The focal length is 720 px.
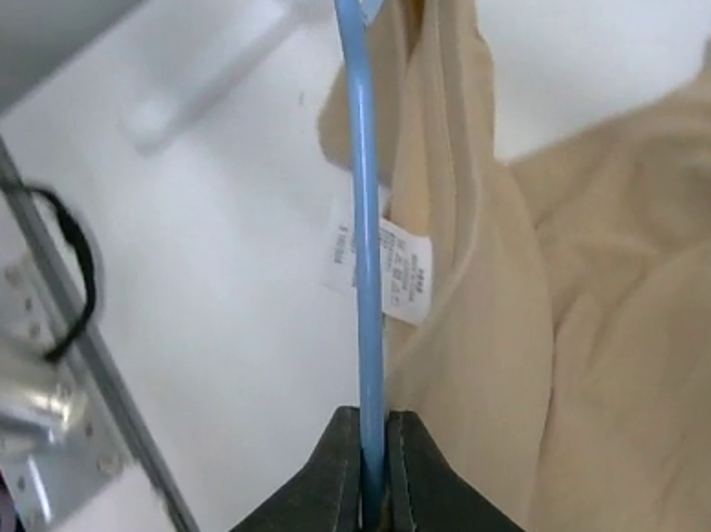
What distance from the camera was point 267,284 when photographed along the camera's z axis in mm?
497

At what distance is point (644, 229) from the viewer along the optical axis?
0.41m

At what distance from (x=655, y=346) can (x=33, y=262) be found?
44.5 cm

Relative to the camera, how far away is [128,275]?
0.54m

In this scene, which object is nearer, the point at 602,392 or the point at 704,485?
the point at 704,485

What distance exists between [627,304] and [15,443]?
409mm

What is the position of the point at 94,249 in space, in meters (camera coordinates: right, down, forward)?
(-0.198, -0.012, 0.558)

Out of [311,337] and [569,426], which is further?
[311,337]

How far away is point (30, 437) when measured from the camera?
0.49 metres

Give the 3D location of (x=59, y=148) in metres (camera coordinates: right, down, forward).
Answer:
(-0.243, -0.095, 0.610)

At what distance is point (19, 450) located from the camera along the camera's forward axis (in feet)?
1.60

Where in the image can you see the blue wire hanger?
(370,346)

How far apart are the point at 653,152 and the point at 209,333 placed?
1.011 ft

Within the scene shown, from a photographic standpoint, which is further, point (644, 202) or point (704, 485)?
point (644, 202)

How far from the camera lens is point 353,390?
0.45m

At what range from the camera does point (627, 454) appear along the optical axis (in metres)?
0.37

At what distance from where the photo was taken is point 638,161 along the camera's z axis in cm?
42.5

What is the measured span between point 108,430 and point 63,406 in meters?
0.04
